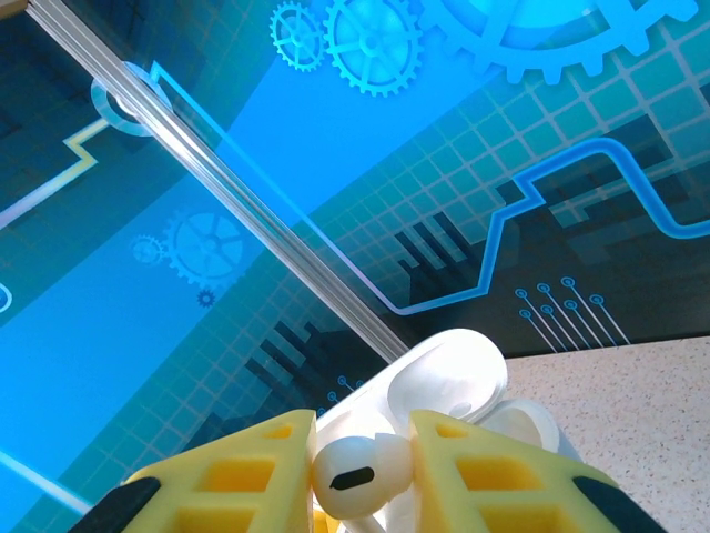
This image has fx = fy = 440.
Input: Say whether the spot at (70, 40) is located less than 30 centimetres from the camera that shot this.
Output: No
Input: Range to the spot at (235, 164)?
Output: Roughly 77.3 centimetres.
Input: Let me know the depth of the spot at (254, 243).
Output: 81.2 centimetres.
